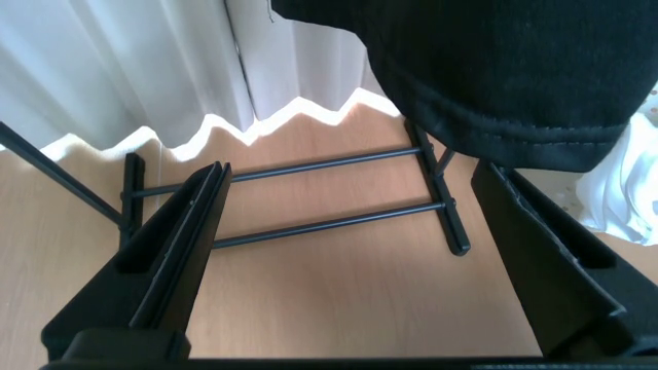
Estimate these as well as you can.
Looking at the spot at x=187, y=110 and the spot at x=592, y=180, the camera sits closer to the spot at x=592, y=180.
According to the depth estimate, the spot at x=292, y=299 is 27.8 inches from the camera.
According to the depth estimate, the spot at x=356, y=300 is 27.8 inches from the camera.
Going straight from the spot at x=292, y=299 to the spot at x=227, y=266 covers 6.4 inches.
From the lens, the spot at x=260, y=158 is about 35.6 inches away.
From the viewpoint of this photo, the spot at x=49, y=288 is 27.5 inches away.
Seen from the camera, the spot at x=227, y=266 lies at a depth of 29.2 inches.
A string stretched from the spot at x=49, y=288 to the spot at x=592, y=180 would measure 43.9 inches.
